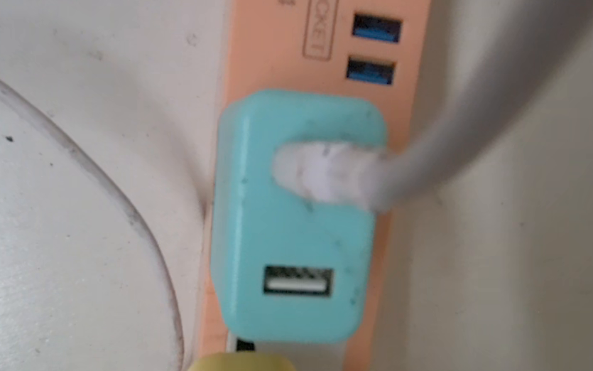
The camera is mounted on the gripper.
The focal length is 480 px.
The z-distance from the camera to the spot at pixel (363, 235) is 9.9 centimeters.
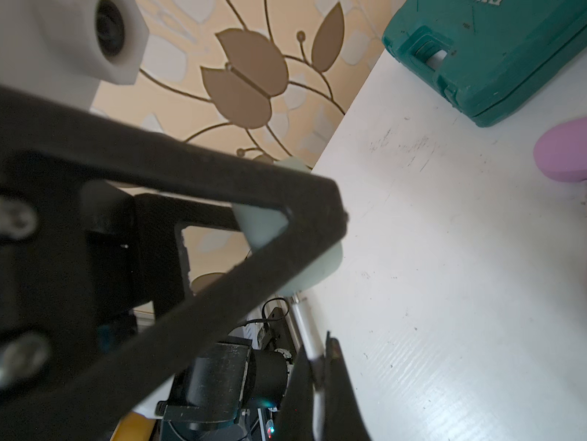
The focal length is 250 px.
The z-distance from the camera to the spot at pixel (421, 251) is 25.0 centimeters.
